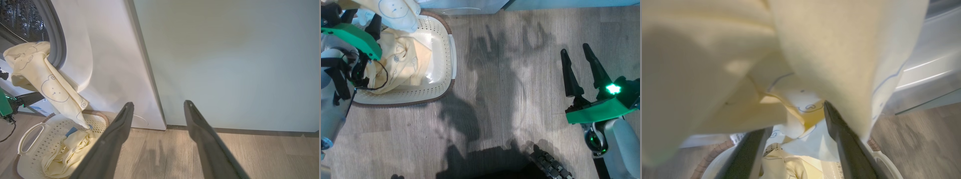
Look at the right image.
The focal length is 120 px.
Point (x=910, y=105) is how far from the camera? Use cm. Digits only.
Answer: 26.5
